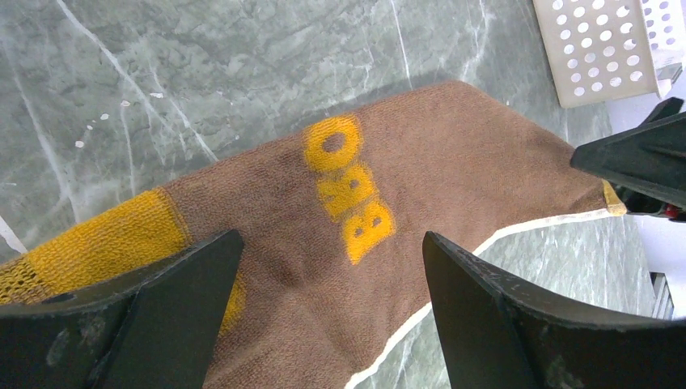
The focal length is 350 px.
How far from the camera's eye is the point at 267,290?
0.153 meters

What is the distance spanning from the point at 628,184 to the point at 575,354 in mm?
210

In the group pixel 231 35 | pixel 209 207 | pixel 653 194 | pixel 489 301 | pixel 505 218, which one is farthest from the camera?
pixel 505 218

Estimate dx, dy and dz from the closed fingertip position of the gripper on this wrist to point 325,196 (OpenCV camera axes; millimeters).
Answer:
(-2, -18, 26)

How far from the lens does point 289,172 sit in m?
0.164

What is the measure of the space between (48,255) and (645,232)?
751 millimetres

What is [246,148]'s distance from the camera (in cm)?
16.1

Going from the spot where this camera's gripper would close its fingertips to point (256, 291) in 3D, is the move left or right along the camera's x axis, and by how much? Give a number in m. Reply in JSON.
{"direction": "left", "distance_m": 0.031}

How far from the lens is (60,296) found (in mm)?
80

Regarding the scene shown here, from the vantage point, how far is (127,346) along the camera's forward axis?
75 mm

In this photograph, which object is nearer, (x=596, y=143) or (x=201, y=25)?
(x=201, y=25)

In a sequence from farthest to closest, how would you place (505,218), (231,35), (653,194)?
(505,218) > (653,194) > (231,35)

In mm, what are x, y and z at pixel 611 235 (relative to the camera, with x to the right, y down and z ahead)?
(360, 51, 460)

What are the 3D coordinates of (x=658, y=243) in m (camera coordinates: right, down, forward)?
(0.521, 0.077, 0.569)

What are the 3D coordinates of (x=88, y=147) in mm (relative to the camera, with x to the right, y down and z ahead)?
(-92, -18, 125)

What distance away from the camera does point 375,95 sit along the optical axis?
0.214 meters

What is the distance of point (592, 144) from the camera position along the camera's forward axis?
21.7cm

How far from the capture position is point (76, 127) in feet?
0.404

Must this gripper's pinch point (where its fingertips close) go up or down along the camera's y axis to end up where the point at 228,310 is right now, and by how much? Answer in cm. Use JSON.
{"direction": "down", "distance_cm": 2.9}

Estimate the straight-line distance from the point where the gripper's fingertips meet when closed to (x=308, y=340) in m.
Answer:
0.051

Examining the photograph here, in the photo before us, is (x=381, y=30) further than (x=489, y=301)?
Yes

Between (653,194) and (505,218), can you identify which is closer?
(653,194)

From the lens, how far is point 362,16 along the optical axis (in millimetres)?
212

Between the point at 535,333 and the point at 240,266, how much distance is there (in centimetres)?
11.6

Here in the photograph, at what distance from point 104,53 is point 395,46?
16.4 centimetres

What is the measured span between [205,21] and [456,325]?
0.158m

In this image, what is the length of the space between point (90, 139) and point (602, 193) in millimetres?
340
